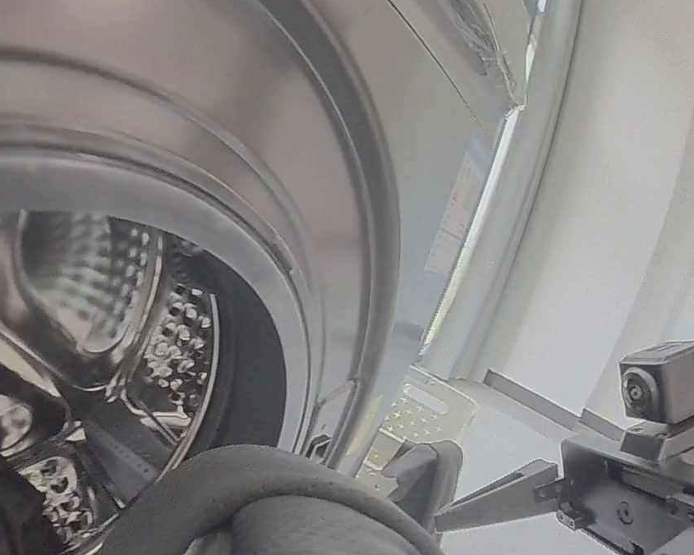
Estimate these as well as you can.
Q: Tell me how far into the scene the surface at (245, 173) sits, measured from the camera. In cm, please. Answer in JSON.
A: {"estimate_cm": 15.0}
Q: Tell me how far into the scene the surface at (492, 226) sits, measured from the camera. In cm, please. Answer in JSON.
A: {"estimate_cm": 202.9}
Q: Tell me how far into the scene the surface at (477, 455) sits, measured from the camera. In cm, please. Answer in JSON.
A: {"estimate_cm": 151.3}
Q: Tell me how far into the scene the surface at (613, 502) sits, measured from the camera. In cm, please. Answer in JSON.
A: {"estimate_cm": 18.3}
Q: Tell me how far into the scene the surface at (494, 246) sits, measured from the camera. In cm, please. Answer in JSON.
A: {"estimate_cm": 202.8}
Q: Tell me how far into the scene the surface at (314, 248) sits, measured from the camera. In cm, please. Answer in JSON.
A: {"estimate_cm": 20.1}
